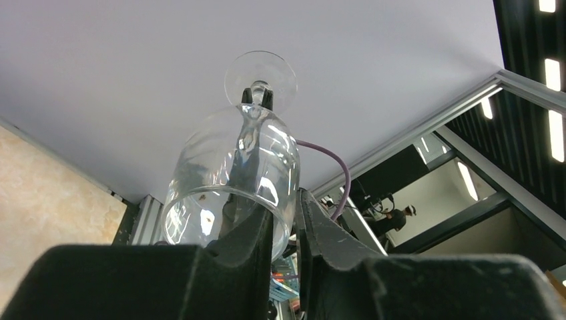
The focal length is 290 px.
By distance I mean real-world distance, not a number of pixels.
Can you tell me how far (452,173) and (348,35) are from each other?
4.60 m

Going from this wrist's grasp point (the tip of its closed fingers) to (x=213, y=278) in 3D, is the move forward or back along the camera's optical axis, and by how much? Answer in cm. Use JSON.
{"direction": "back", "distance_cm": 10.4}

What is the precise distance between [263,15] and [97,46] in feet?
1.08

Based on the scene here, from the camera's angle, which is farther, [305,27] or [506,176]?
[506,176]

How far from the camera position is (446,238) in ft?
12.97

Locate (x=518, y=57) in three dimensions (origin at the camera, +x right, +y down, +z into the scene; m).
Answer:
(1.889, -0.840, 2.334)

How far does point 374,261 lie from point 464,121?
4.74 meters

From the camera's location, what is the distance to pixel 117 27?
0.54 metres

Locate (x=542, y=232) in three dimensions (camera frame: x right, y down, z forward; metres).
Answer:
(2.954, 0.837, 3.298)

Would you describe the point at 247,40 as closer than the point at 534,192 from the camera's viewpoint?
Yes

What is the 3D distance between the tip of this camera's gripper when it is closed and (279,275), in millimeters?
876

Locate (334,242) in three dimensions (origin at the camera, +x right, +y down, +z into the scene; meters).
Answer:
(0.013, 0.024, 0.083)

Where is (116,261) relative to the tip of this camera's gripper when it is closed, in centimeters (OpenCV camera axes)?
(-2.0, -0.8, -11.6)

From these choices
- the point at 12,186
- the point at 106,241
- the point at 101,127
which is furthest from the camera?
the point at 101,127

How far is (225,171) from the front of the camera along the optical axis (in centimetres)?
14.0

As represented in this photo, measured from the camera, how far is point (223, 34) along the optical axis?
0.57 meters

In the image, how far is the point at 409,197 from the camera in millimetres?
4657

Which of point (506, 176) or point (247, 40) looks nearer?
point (247, 40)

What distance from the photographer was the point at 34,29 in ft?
1.72

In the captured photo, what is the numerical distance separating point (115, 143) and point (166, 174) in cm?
14.0

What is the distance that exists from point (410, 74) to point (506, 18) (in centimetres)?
224.4

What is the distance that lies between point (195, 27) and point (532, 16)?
8.063ft

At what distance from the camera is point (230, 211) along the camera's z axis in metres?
0.14

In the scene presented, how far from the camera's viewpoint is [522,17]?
2.06 m

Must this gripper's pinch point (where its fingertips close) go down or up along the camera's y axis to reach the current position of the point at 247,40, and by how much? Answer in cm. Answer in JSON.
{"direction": "up", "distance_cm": 26.3}

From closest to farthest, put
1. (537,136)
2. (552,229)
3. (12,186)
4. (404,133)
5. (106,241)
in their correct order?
(12,186) < (106,241) < (404,133) < (537,136) < (552,229)

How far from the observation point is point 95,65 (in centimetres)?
57.3
